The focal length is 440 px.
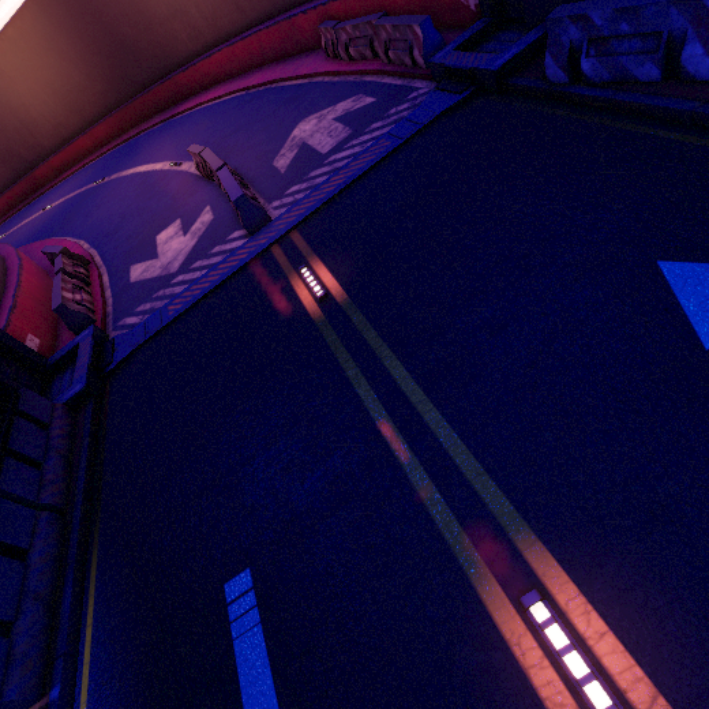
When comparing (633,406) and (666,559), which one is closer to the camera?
(666,559)

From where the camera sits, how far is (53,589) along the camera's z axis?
18.3 ft

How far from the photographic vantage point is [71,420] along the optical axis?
823 cm

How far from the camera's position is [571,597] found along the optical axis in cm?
323

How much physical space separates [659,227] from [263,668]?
6078 mm

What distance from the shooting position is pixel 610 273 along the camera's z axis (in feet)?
15.9

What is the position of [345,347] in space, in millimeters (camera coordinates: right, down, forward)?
(-140, -92, 6155)

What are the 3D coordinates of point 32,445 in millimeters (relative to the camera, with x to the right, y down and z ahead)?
(-5413, 1528, 7060)

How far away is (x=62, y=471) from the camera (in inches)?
281

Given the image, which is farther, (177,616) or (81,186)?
(81,186)

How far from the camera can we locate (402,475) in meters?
4.51

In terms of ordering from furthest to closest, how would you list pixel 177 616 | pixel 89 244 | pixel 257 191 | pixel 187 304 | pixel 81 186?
pixel 81 186, pixel 89 244, pixel 257 191, pixel 187 304, pixel 177 616

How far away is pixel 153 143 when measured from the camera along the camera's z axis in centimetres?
2321

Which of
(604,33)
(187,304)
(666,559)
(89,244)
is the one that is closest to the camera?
(666,559)

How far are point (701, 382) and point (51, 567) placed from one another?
7.87 m

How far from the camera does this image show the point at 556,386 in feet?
14.2

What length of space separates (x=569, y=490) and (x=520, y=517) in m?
0.47

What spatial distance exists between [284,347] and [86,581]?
427cm

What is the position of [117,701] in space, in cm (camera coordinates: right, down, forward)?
(-253, 371, 440)

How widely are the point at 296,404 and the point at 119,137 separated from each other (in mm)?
33102

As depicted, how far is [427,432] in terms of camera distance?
4680mm

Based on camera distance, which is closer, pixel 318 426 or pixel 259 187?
pixel 318 426

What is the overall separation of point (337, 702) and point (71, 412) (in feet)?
24.8
